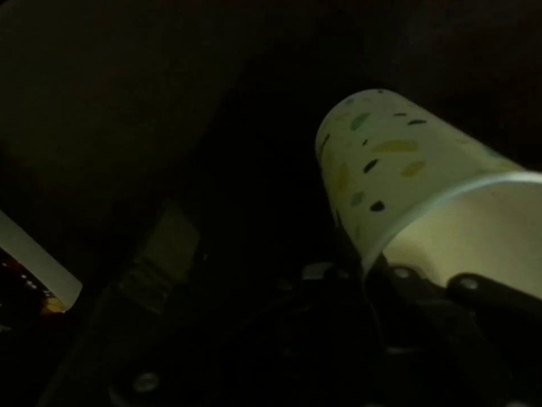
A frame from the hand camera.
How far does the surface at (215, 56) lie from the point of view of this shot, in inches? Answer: 9.0
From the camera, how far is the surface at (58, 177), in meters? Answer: 0.313
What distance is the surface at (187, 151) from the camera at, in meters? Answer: 0.277
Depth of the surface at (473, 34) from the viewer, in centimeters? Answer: 20.0
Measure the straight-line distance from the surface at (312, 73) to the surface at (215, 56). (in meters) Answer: 0.054
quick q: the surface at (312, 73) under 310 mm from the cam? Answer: Yes
